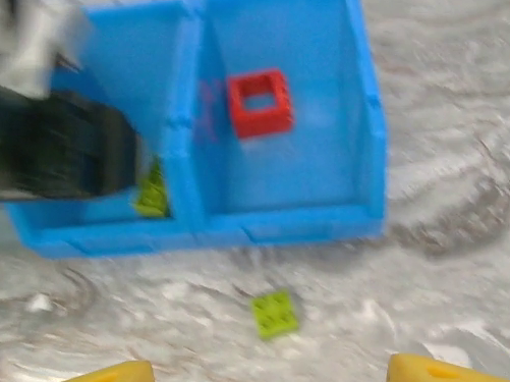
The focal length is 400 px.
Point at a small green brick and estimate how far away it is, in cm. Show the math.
Location: (275, 314)
Edge pixels: (268, 294), (280, 335)
Apparent span = sqrt((280 - 268)**2 + (335 - 294)**2) = 43 px
Actual span ~ 3.4 cm
Depth = focal length * actual span / apparent span = 400 * 3.4 / 43 = 31.6 cm
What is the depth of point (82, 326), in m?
0.354
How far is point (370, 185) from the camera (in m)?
0.293
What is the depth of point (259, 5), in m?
0.384
